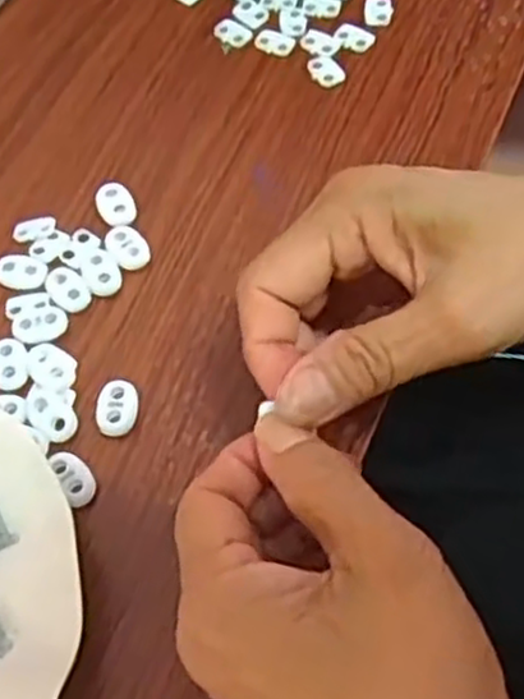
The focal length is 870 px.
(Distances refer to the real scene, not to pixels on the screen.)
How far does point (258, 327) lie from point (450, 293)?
0.059m

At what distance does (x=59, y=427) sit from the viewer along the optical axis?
32.8 cm

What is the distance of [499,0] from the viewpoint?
1.465 ft

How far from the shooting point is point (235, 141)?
0.409m

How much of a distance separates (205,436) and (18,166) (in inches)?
6.53

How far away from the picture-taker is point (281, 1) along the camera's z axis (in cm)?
44.8

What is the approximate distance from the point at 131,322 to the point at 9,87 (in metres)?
0.151

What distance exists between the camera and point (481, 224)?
0.258 metres

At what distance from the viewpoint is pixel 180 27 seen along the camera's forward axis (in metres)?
0.444

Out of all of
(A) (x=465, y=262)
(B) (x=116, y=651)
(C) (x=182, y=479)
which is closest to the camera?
(A) (x=465, y=262)

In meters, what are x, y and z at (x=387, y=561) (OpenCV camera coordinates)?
(0.032, 0.054, 0.225)

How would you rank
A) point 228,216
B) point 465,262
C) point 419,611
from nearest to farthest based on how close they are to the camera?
point 419,611 < point 465,262 < point 228,216

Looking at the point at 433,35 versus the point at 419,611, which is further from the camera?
the point at 433,35

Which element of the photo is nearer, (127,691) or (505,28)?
(127,691)

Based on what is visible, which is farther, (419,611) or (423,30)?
(423,30)

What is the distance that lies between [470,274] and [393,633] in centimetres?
10.3

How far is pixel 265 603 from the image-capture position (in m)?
0.221

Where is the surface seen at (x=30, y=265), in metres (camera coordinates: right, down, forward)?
(-0.098, -0.036, 0.366)

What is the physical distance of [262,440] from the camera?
0.263 metres

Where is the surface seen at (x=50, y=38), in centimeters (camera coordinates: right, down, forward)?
(-10.5, -15.4, 43.5)

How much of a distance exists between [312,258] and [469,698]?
0.432 ft

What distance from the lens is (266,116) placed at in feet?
1.361
